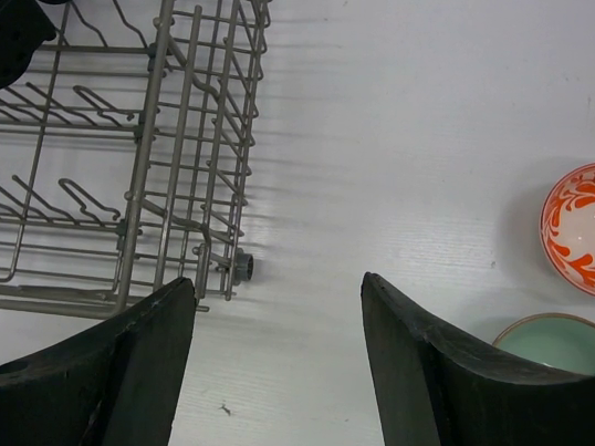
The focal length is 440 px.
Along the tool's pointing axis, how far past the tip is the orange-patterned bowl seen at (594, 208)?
182 millimetres
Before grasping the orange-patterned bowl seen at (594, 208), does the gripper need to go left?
no
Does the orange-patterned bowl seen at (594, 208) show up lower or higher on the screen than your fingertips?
higher
